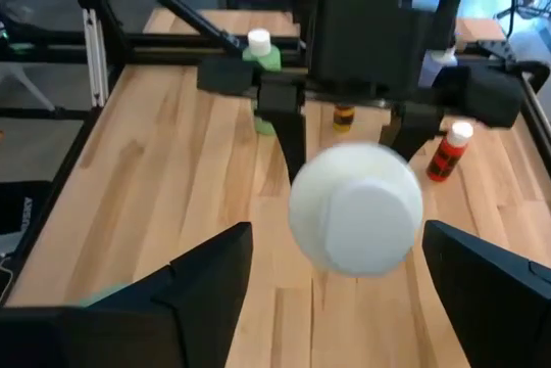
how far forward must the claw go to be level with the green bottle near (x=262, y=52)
Approx. 359 mm
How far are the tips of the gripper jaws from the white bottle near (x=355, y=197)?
Approx. 23 mm
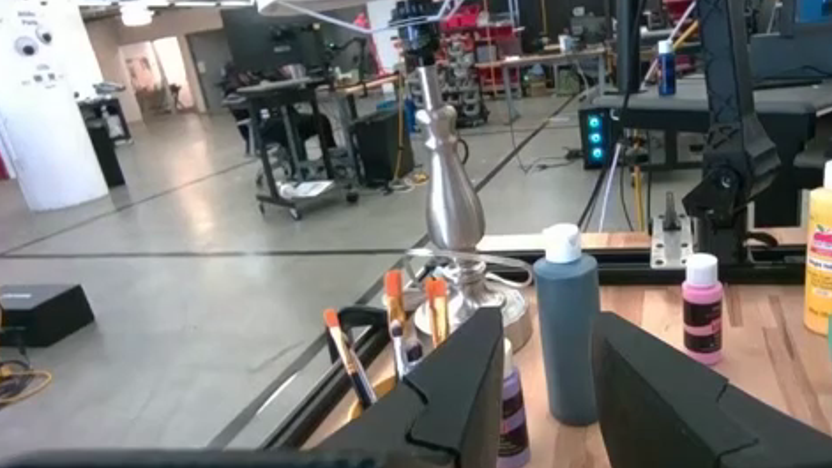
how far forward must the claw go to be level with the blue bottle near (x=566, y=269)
Approx. 295 mm
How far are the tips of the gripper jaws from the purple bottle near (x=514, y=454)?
Approx. 351 mm
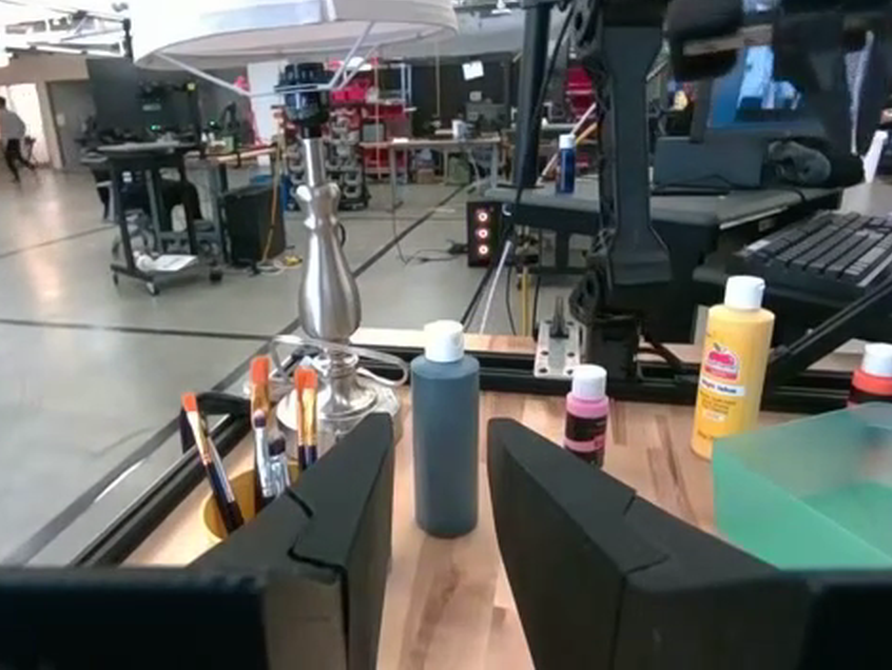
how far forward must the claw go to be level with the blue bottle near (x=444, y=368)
Approx. 297 mm
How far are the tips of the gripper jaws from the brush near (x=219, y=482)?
Approx. 271 mm
